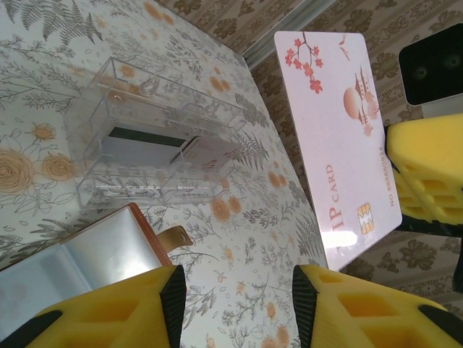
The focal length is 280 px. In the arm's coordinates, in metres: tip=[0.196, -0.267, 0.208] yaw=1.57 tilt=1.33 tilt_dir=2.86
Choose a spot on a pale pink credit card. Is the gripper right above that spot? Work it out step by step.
Pale pink credit card: at (325, 65)
Where the gripper would land: below the image
Error right in the image ≈ -0.010 m
Error up in the image ≈ 0.061 m
Image right, in the arm's axes = (cos(yaw), sin(yaw)) = (cos(1.57), sin(1.57)) = (0.001, 1.000)
Image up, in the arm's axes = (-sin(yaw), cos(yaw)) = (-1.000, 0.001)
Move = error right × image right + error up × image up = -0.010 × (0.001, 1.000) + 0.061 × (-1.000, 0.001) = (-0.061, -0.010) m
Target = tip + move = (0.196, -0.267) + (-0.061, -0.010) = (0.135, -0.277) m
Distance to move = √((-0.061)² + (-0.010)²) = 0.062 m
Lined up (within 0.02 m)? 0.062 ≥ 0.02, so no
